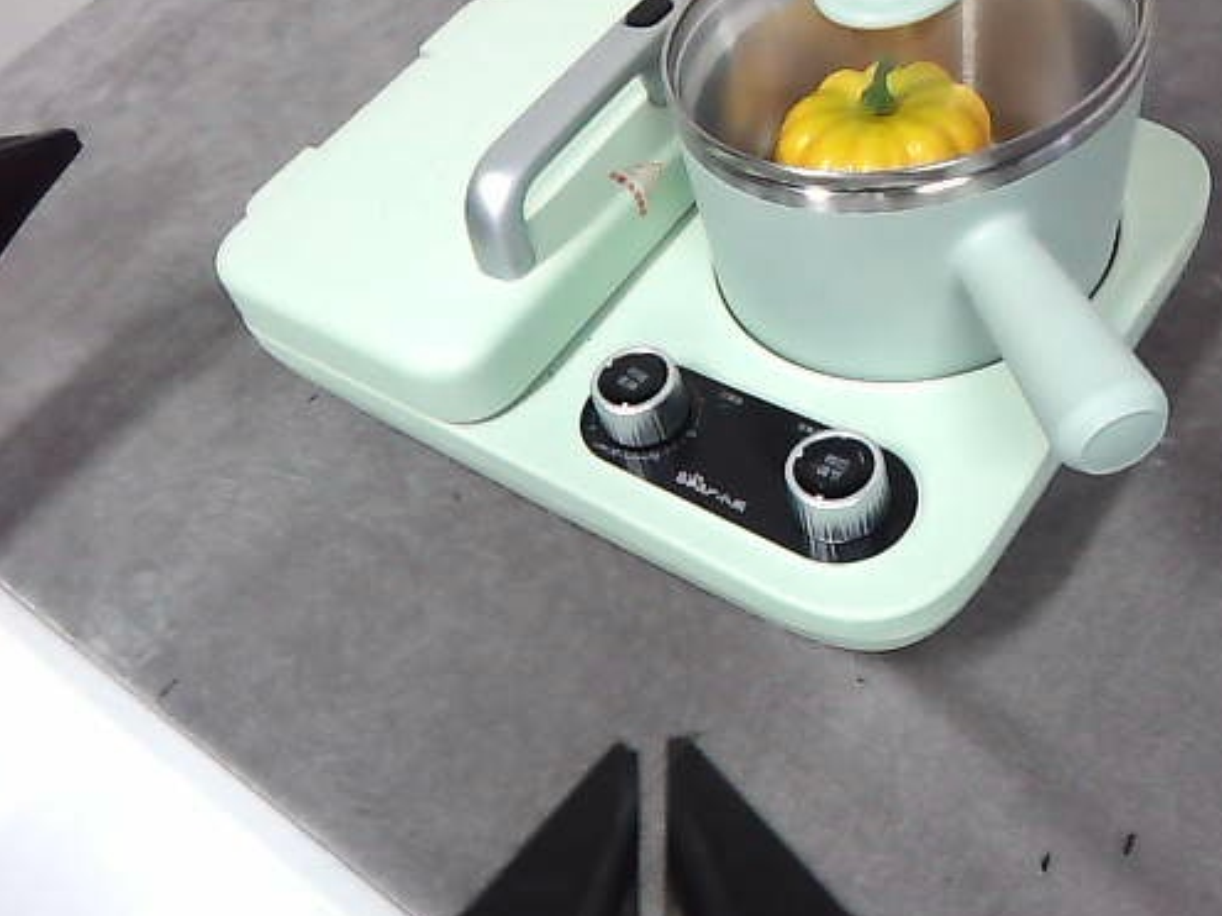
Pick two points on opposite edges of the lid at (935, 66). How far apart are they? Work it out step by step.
Physical size: about 15.5 cm
Opposite edges: (665, 66), (1144, 66)
Apparent size = 1144 - 665 = 479 px
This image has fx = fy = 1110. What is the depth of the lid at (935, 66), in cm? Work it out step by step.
Depth = focal length * physical size / apparent size = 1110 * 15.5 / 479 = 35.9 cm
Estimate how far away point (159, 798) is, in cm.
43.5
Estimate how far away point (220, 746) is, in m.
0.443
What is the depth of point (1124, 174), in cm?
37.8
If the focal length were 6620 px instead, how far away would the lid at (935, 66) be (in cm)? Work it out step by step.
Depth = focal length * physical size / apparent size = 6620 * 15.5 / 479 = 214.2 cm
